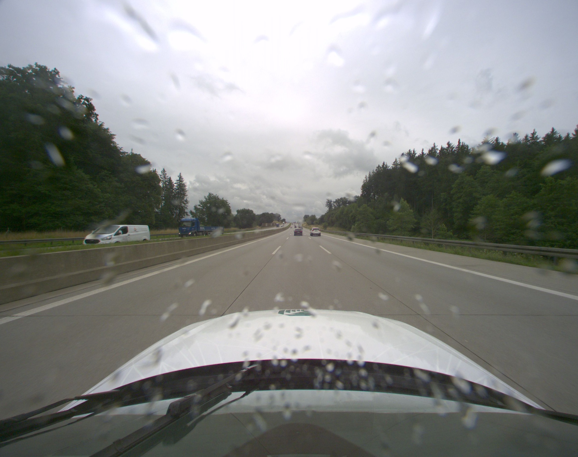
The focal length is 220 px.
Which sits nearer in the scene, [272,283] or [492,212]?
[272,283]

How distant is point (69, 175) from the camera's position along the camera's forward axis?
3613cm

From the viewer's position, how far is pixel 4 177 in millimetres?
42822

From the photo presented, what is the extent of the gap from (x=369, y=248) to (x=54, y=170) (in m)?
49.9

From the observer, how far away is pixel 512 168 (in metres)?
57.1

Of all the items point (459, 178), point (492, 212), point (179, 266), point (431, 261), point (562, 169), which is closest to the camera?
point (179, 266)

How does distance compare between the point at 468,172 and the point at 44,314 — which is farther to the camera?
the point at 468,172

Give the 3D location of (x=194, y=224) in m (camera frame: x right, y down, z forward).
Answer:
(-17.87, -0.52, 39.07)

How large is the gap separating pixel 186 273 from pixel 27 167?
5091 cm

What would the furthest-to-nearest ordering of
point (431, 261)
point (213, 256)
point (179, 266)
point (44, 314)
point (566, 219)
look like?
1. point (566, 219)
2. point (213, 256)
3. point (431, 261)
4. point (179, 266)
5. point (44, 314)

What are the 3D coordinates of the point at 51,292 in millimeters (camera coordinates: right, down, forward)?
(-6221, 1653, 5577)

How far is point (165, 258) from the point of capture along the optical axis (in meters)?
10.5

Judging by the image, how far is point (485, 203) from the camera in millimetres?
39194

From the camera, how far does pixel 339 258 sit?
10934 millimetres

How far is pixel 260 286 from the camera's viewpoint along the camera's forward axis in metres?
5.75

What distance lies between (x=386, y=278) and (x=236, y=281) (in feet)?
14.7

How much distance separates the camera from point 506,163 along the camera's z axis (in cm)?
6255

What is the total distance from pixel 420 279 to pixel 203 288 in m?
6.08

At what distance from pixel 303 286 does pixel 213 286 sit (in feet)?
7.92

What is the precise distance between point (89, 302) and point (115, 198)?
51.6 meters

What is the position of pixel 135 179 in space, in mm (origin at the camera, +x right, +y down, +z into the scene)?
(-35590, -10502, 48787)

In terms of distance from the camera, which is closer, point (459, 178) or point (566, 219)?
point (566, 219)

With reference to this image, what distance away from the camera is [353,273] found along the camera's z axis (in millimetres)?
7253
